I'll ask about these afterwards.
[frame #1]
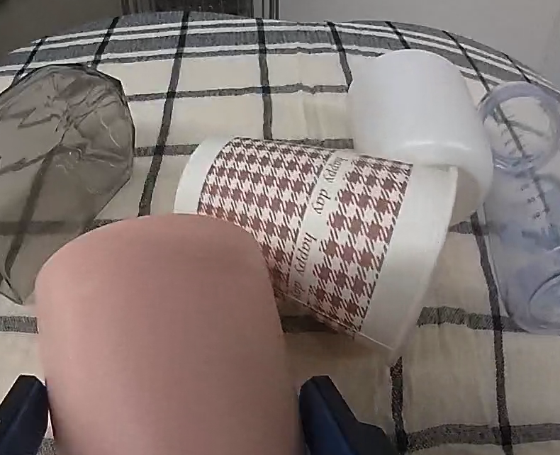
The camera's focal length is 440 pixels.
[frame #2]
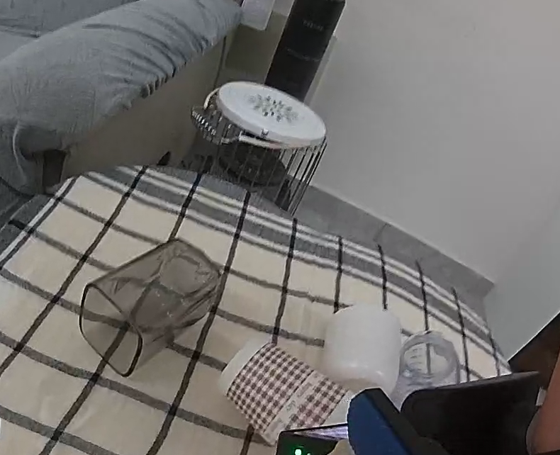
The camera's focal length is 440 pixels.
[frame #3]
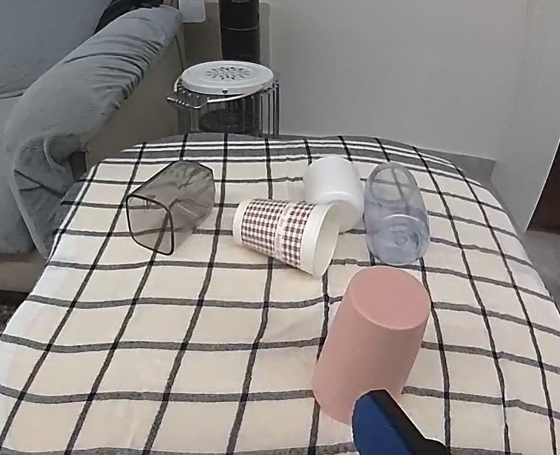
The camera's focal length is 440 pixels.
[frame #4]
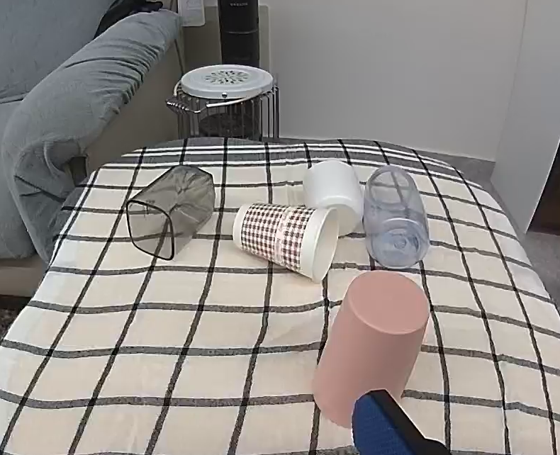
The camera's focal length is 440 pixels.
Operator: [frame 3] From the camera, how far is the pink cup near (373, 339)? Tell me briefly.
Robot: Looks like 26.3 cm.
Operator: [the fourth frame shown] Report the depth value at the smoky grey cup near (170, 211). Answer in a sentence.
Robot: I'd say 41.3 cm.
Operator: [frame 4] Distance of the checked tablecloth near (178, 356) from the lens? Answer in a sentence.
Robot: The checked tablecloth near (178, 356) sits about 35.2 cm away.
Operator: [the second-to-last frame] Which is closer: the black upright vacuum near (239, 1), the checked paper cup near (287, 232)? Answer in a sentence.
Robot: That would be the checked paper cup.
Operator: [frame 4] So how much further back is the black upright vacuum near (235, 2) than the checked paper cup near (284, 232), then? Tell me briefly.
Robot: Something like 63.5 cm.
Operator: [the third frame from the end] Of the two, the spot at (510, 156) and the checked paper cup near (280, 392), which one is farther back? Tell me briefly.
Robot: Probably the spot at (510, 156).
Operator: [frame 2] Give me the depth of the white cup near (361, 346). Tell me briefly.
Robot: Somewhere near 33.3 cm.
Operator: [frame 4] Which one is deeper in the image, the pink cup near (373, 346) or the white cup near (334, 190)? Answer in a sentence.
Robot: It would be the white cup.
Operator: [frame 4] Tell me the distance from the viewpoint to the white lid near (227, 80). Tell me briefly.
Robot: Looks like 80.2 cm.
